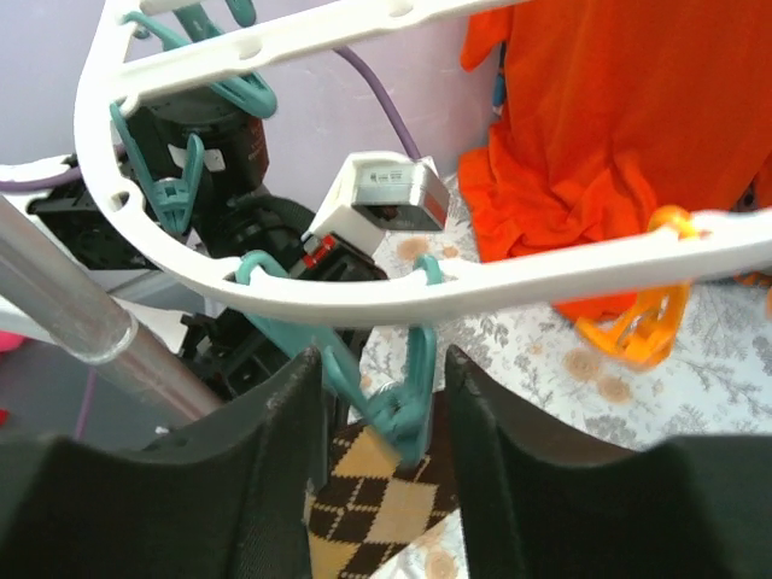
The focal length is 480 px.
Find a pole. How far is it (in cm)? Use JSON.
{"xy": [46, 286], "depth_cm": 13.8}
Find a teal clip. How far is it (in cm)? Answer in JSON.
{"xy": [177, 189], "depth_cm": 24.5}
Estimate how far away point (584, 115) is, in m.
0.56
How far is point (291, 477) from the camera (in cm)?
10.6
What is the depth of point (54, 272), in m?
0.14
